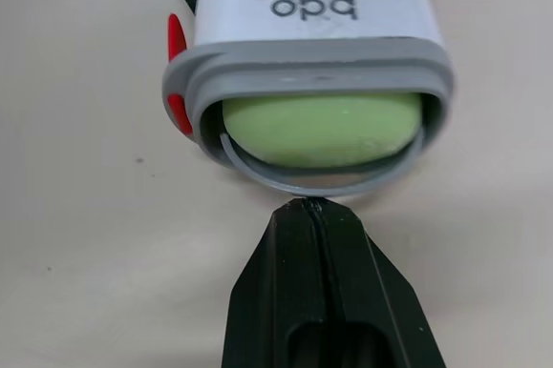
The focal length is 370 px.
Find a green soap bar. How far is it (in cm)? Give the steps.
Location: (319, 130)
Opposite edges: (229, 134), (418, 128)
Apparent size = √((418 - 229)² + (134 - 128)²) = 189 px
Actual size ≈ 4.4 cm
Distance = focal length × actual size / apparent size = 370 × 4.4 / 189 = 8.6 cm
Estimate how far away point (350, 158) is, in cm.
8.8
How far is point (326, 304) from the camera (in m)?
0.061
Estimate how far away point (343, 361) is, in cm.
6.1
